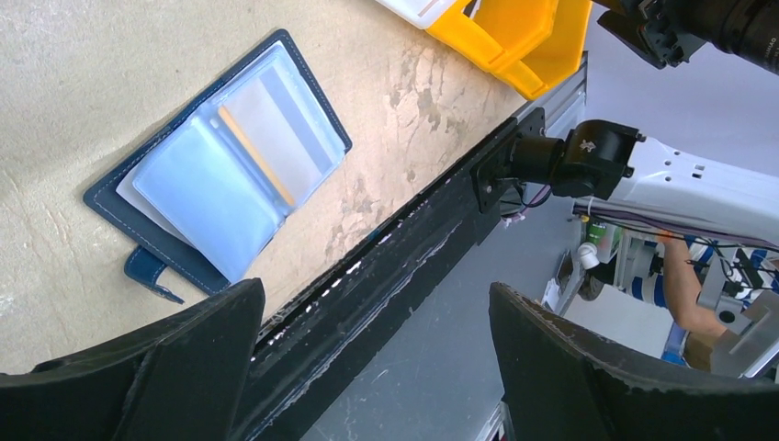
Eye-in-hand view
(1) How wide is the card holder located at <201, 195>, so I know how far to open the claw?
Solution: The card holder located at <201, 195>: about 9.6 cm.
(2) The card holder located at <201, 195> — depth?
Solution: Approximately 23.4 cm.
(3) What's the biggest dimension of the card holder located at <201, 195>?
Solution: Looks like 17.2 cm.
